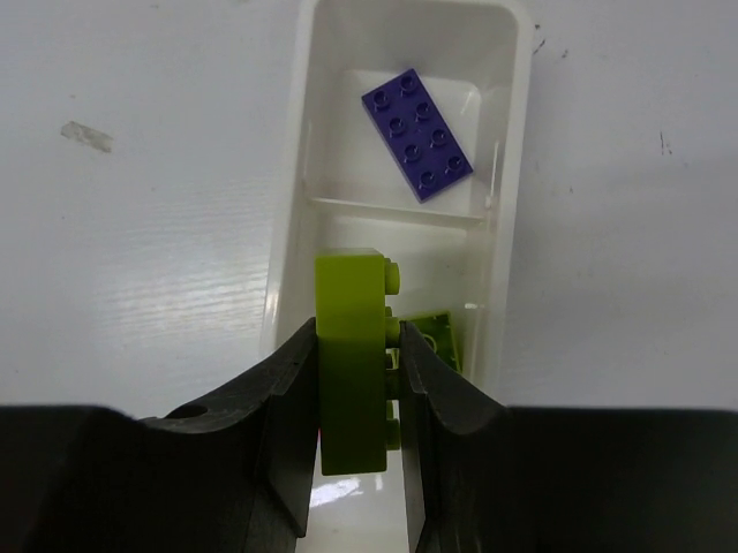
Q: If detections are sorted by top-left-origin y in descending order, which comes first, the dark purple brick at pixel (x=416, y=134) or the lime-green brick at pixel (x=349, y=303)?
A: the lime-green brick
Q: In image coordinates where y increases downward, which object has the smaller y value: the dark purple brick at pixel (x=416, y=134) or the lime-green brick at pixel (x=349, y=303)?
A: the dark purple brick
